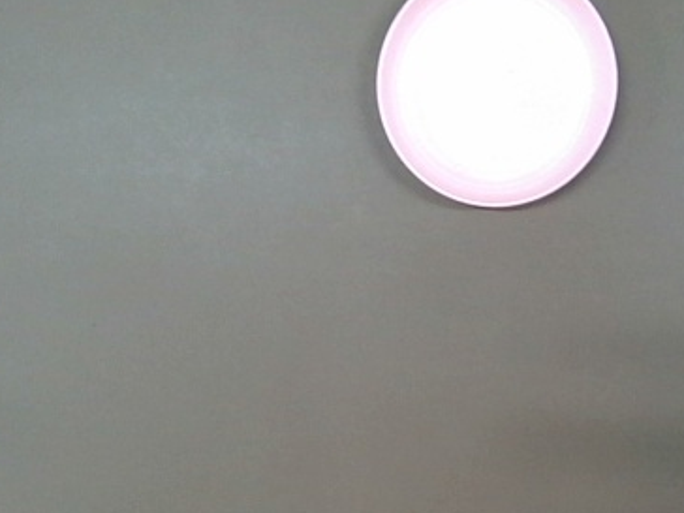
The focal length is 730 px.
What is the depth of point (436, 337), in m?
0.665
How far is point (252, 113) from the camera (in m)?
0.633
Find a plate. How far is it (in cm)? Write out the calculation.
Position in the image: (495, 70)
Opposite edges: (390, 28), (603, 135)
Apparent size = sqrt((603 - 390)^2 + (135 - 28)^2) = 238 px
Actual size ≈ 19.8 cm
Depth = focal length * actual size / apparent size = 730 * 19.8 / 238 = 60.7 cm
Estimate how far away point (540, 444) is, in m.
0.681
